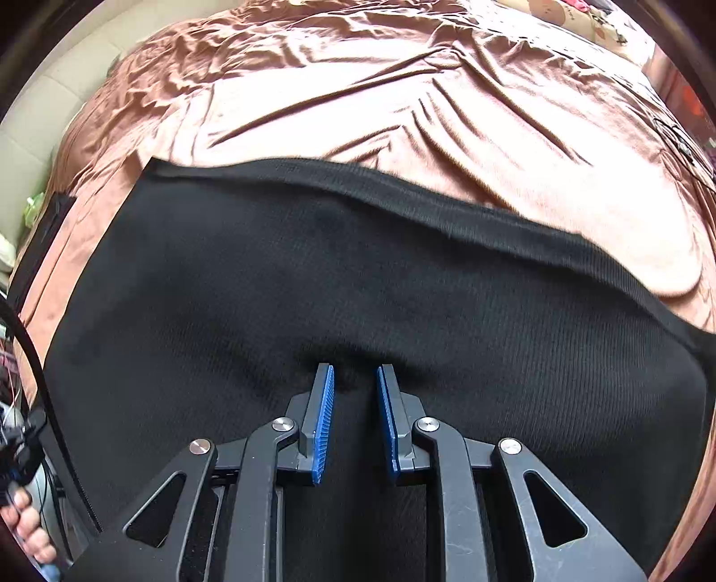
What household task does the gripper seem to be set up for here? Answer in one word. Folding
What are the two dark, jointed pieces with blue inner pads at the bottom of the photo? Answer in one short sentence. They are the jaws of a gripper.
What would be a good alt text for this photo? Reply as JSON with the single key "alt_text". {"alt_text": "A gripper with blue-padded jaws over a black ribbed cloth spread on wrinkled pinkish-brown fabric"}
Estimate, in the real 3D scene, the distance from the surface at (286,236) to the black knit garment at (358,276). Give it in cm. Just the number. 5
